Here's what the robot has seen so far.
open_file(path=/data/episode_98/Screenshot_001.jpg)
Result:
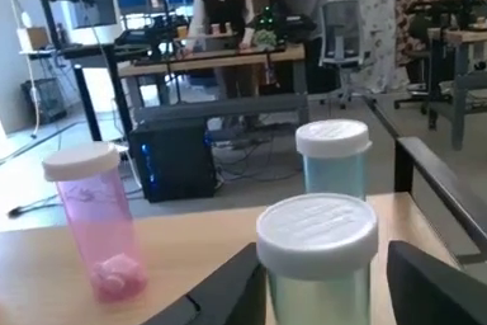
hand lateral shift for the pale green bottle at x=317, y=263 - left by 6 millimetres
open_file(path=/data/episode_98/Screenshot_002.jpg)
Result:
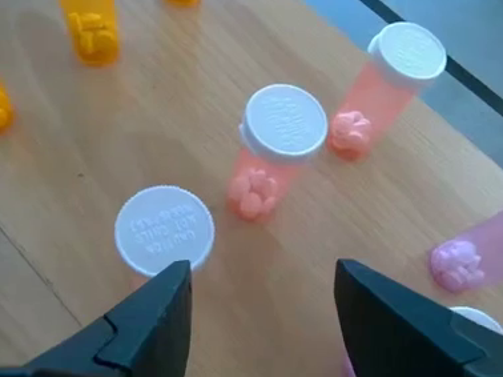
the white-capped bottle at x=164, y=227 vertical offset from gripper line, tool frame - up by 10 millimetres
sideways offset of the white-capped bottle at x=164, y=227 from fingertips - left by 28 millimetres
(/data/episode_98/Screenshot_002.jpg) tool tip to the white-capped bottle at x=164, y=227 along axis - 8 millimetres
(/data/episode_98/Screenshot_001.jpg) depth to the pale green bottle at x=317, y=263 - 85 millimetres
